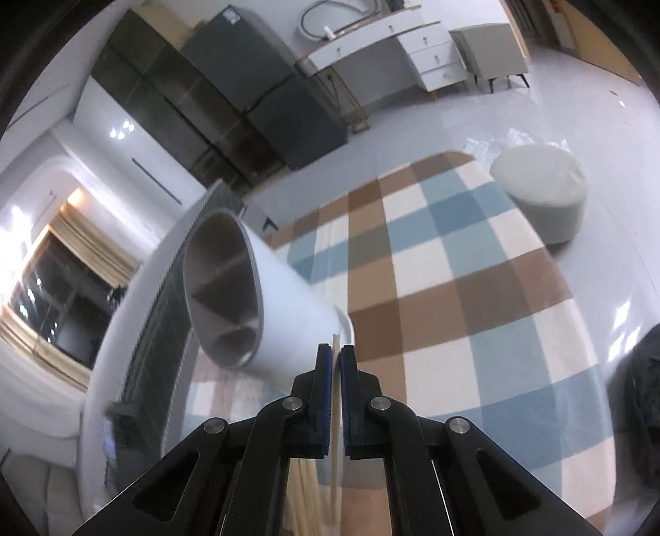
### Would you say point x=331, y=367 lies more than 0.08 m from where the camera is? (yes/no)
Yes.

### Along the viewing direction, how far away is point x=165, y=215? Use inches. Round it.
89 in.

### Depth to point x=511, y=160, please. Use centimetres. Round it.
48 cm.

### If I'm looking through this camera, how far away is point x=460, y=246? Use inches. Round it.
10 in.

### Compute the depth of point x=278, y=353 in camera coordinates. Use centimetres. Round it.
19 cm.

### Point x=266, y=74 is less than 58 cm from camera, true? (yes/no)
No.

